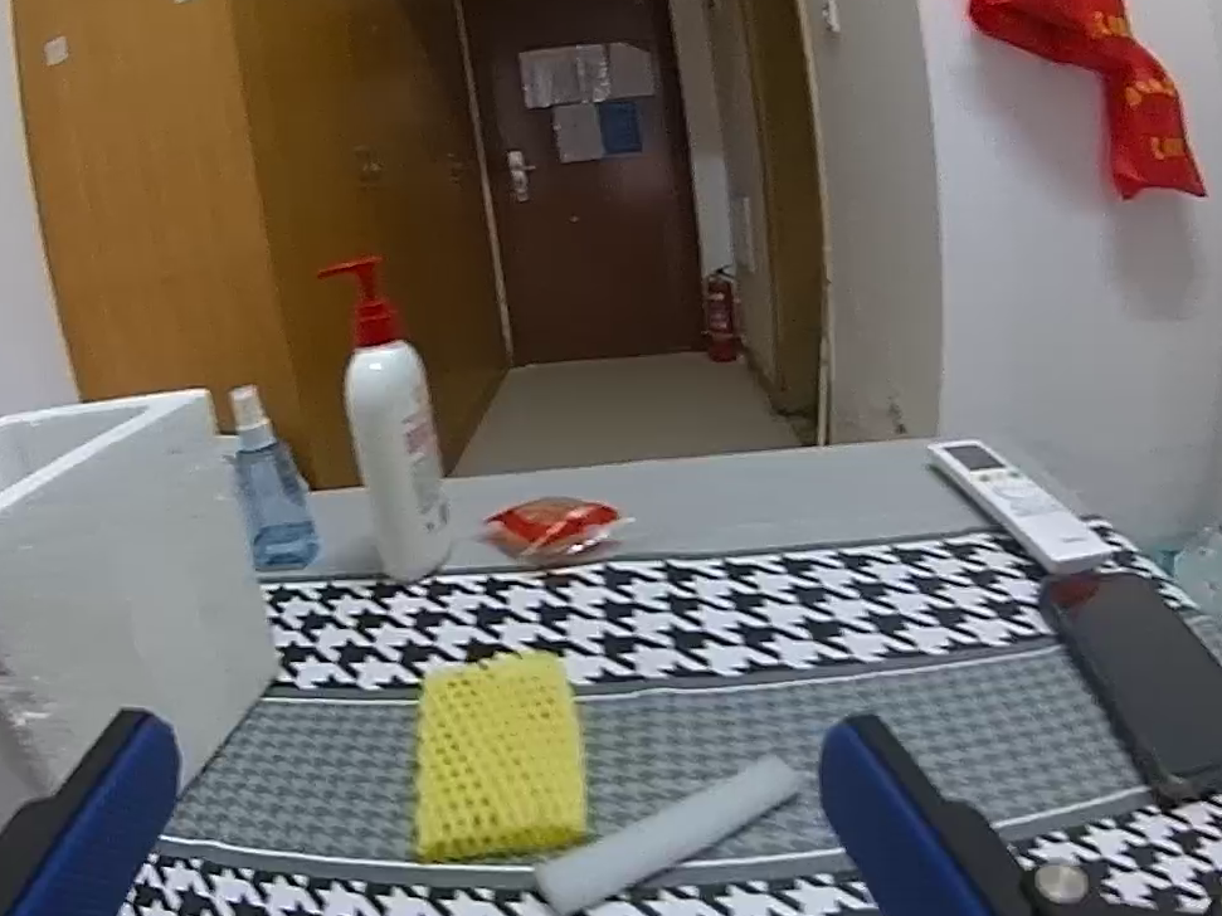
### Can you tell me if the yellow sponge is narrow enough for a gripper that opens to 3.2 centimeters? (Y/N)
N.

### If the robot picked up the foam box at [52, 573] and carried it over to the yellow sponge, would it move up or down in the image?
down

### Which way across the photo must the yellow sponge be dragged so that it reaches the dark phone? Answer right or left.
right

### Toward the foam box at [52, 573]: must the yellow sponge shift left or right in the frame?
left

